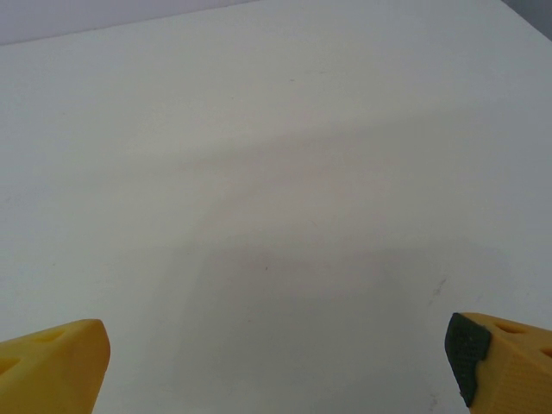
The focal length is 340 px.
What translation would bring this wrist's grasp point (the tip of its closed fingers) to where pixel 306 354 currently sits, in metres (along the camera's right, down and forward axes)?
(0.013, 0.036, 0.068)

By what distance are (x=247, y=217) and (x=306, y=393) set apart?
10.4 centimetres

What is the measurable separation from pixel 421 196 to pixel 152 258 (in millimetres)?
169

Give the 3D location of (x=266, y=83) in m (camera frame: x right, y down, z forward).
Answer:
(-0.010, -0.108, 0.294)

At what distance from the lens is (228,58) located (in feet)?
1.060

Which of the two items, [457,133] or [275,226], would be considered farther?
[457,133]

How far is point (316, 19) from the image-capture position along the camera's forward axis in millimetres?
354

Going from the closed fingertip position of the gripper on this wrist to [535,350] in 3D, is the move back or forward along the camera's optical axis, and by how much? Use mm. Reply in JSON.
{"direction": "back", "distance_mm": 23}

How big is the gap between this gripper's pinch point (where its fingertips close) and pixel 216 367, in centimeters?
8.3

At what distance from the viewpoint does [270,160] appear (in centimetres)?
23.9

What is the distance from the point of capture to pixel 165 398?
0.153 m

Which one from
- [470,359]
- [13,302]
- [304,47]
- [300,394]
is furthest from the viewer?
[304,47]

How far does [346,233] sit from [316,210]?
0.078 ft

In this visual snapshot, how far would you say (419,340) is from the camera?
6.30 inches

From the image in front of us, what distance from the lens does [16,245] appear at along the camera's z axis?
212 mm

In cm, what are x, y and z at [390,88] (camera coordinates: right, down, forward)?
(9.2, -9.7, 27.6)

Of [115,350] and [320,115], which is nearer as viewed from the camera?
[115,350]

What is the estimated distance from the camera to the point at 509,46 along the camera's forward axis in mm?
300

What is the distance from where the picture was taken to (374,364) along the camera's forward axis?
6.10 inches

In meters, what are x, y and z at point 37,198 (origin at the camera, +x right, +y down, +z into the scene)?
(-0.170, -0.005, 0.235)

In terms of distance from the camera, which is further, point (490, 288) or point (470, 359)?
point (490, 288)

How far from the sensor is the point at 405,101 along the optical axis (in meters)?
0.266

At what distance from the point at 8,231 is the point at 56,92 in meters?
0.158

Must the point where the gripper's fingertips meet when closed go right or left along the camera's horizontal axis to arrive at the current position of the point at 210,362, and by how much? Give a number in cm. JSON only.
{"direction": "left", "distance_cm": 3.4}

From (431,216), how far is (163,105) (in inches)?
9.03

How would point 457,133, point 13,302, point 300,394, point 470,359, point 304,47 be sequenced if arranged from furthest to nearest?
point 304,47 > point 457,133 > point 13,302 > point 300,394 > point 470,359

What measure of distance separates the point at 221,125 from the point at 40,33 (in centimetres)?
29.1
